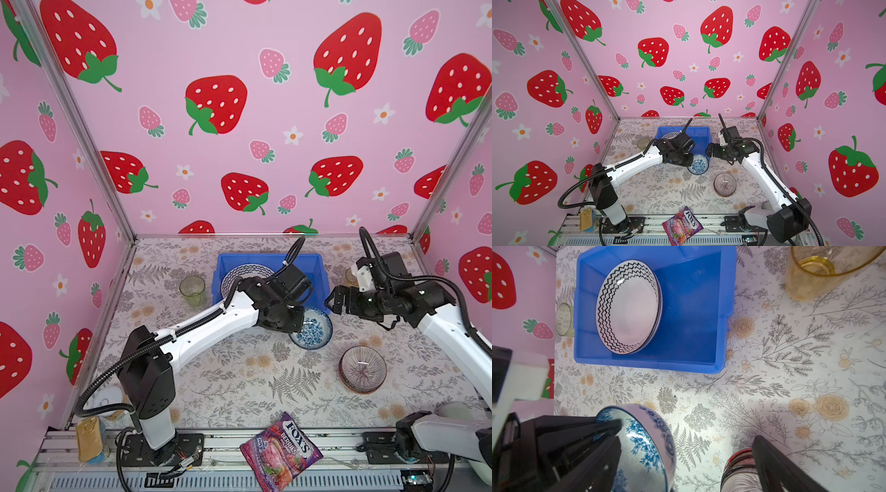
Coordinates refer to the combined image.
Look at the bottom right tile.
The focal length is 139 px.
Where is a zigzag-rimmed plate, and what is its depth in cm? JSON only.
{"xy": [628, 307], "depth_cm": 36.6}
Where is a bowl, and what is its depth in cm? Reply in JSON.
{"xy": [645, 444], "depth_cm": 19.4}
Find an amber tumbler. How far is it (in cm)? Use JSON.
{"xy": [811, 277], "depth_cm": 15.8}
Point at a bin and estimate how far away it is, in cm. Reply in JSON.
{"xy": [695, 320], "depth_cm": 30.5}
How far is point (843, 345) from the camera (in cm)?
21.0
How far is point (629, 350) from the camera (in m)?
0.324
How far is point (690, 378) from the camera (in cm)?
31.7
